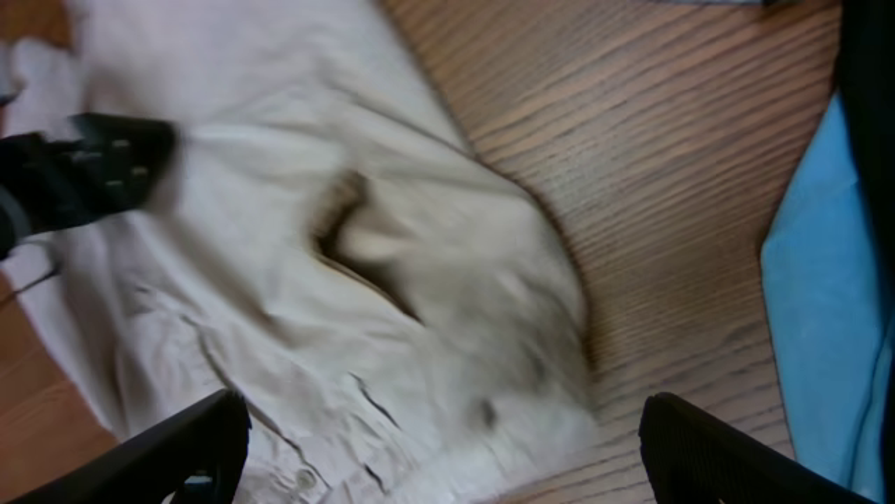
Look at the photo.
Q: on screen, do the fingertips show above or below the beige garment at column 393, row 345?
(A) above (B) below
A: (B) below
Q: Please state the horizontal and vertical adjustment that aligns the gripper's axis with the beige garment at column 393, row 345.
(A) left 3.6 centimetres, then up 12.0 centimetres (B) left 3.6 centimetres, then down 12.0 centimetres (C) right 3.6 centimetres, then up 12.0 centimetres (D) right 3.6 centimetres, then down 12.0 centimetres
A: (B) left 3.6 centimetres, then down 12.0 centimetres
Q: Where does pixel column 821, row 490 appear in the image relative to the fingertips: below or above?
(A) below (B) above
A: (A) below
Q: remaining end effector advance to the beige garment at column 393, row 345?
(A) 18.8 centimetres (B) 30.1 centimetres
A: (A) 18.8 centimetres
